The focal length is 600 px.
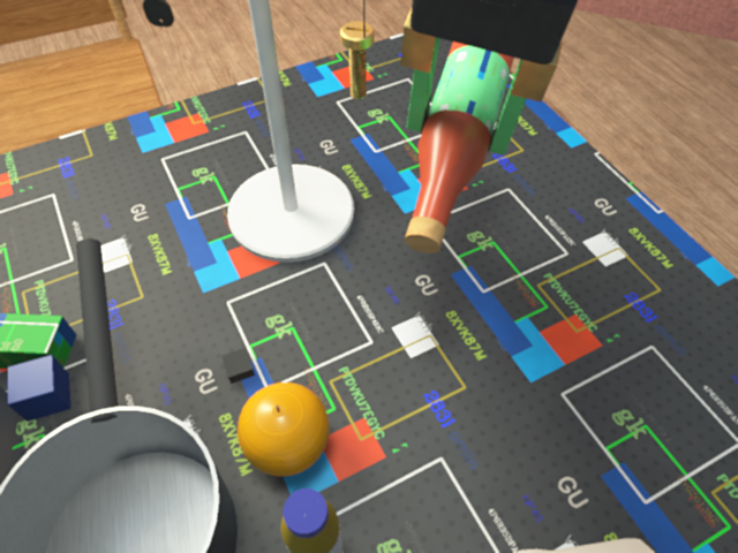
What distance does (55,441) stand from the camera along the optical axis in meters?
0.487

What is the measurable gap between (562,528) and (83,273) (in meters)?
0.484

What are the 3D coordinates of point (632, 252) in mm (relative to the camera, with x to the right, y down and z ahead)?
(311, -28, 710)

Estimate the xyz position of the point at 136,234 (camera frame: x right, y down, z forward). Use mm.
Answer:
(-282, -51, 729)

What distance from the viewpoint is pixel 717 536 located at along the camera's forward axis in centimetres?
52.4

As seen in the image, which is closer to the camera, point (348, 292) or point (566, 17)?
point (566, 17)

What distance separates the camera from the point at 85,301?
0.535 m

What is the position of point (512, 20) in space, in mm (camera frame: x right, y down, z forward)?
(92, -164, 385)

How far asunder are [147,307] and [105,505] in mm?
214

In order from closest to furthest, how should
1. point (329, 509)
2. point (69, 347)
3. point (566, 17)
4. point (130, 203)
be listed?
1. point (566, 17)
2. point (329, 509)
3. point (69, 347)
4. point (130, 203)

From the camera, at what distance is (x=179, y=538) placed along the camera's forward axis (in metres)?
0.520

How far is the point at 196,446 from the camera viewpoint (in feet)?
1.652

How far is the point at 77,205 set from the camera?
2.483 ft

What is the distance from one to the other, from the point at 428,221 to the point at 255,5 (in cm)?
24.2

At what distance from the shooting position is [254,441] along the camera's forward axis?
20.01 inches

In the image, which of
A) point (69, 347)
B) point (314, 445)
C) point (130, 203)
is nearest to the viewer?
point (314, 445)

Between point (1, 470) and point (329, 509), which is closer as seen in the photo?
point (329, 509)

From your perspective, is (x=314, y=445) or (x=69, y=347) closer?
(x=314, y=445)

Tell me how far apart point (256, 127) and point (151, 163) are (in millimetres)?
150

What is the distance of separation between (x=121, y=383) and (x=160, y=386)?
0.041 meters

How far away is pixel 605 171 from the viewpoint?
0.791 m

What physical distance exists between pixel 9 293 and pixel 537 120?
0.709 m

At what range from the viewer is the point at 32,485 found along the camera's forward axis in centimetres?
48.7
